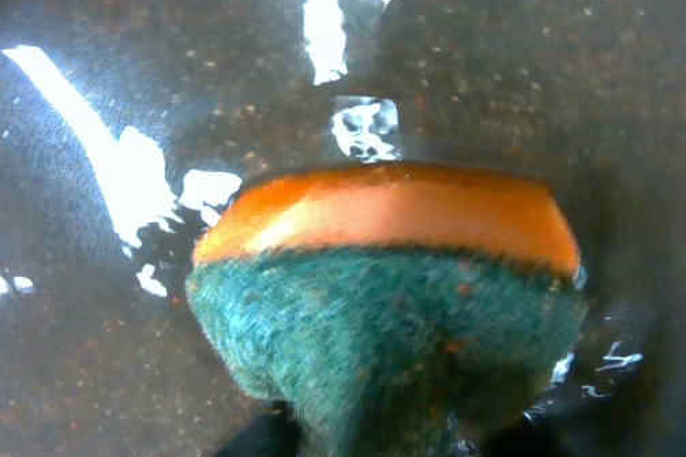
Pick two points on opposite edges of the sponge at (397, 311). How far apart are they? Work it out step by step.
True size: about 7.2 cm
Edge pixels: (194, 311), (585, 311)
Size in pixels = 585 - 194 = 391 px
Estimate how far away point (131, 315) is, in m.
0.10
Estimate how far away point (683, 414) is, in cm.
9.7
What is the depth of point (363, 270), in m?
0.07
